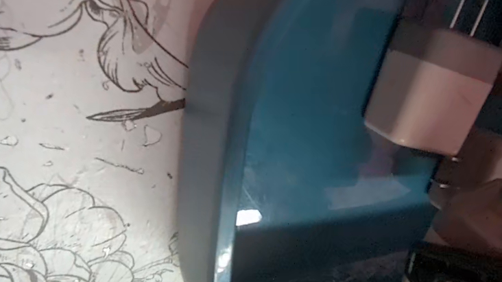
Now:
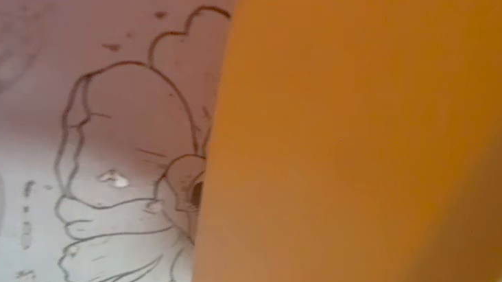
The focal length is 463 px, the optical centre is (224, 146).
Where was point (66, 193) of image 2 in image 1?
out of view
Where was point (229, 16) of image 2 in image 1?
out of view
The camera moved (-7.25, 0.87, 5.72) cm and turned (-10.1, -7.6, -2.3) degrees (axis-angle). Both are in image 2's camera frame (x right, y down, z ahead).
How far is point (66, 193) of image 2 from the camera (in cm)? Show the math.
Match in image 1: out of view, so can't triangulate
Depth ~ 11.6 cm
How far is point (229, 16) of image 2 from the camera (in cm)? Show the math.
Match in image 1: out of view, so can't triangulate
Depth ~ 10.3 cm
